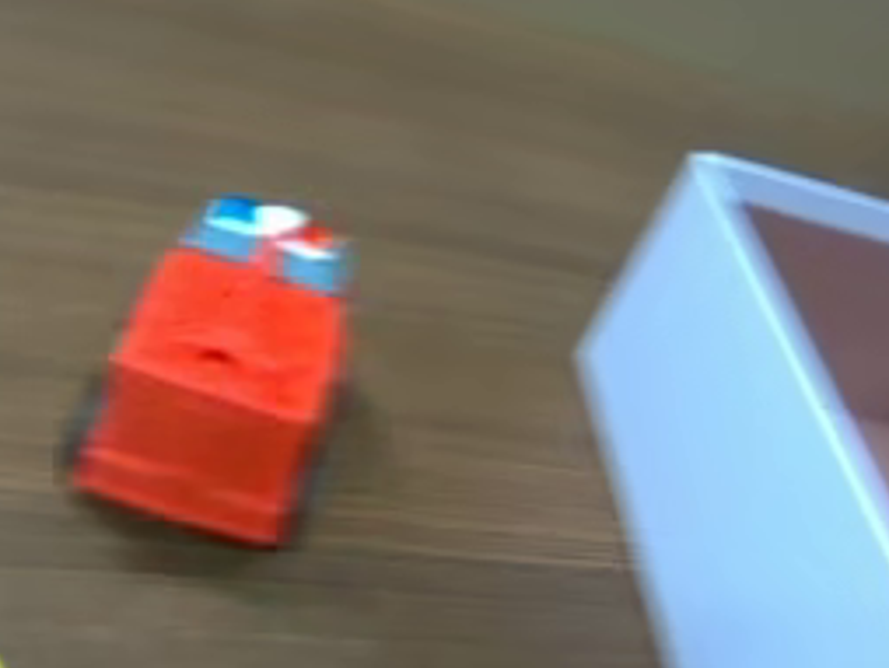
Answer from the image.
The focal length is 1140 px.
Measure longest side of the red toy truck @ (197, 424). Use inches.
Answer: It's 3.3 in long.
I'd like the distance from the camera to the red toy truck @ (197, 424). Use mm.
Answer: Roughly 256 mm from the viewpoint.
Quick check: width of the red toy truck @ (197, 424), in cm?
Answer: I'd put it at 4.9 cm.
